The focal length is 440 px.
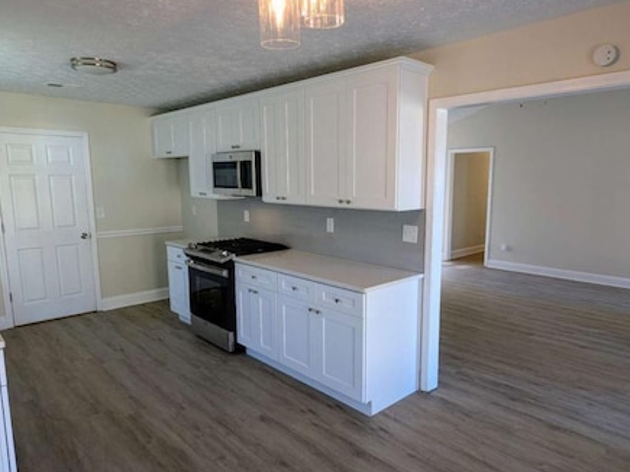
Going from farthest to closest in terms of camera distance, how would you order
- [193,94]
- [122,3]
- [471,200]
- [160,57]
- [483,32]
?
[471,200] > [193,94] > [160,57] > [483,32] > [122,3]

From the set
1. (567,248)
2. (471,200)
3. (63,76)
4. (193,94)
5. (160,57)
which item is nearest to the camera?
(160,57)

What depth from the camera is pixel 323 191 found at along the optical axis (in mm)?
3399

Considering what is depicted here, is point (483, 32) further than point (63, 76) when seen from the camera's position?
No

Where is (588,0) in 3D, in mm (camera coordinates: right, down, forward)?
(1376, -1180, 2170)

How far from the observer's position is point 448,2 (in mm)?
2216

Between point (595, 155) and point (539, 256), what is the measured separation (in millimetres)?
1749

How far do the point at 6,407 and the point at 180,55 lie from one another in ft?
7.89

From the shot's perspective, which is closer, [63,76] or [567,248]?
[63,76]

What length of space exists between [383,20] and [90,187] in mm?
4129

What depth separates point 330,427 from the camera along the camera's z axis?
9.31ft

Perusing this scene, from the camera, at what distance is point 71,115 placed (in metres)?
5.03

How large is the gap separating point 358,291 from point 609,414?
1.93 m

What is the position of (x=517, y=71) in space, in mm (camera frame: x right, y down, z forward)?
(1223, -988, 2614)

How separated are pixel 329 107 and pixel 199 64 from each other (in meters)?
1.07

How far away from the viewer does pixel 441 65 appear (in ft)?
9.80

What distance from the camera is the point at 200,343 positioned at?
169 inches

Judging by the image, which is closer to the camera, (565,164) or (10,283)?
(10,283)

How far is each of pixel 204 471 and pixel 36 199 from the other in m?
3.85

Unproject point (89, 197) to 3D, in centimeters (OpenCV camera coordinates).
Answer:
(-262, -44, 525)

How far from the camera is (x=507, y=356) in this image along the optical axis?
3867 mm

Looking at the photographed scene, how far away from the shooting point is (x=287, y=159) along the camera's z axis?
12.1 feet

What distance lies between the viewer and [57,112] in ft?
16.2
